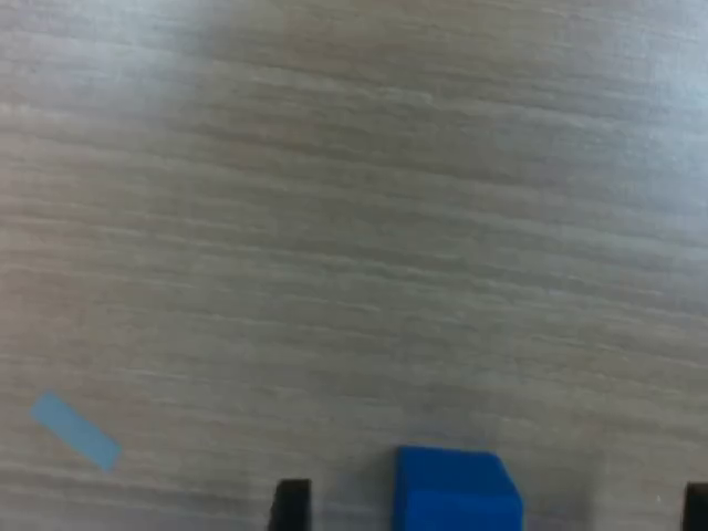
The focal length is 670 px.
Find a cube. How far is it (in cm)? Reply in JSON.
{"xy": [448, 489], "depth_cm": 14.7}
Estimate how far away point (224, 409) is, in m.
0.17
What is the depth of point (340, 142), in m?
0.16
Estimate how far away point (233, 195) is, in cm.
16.1
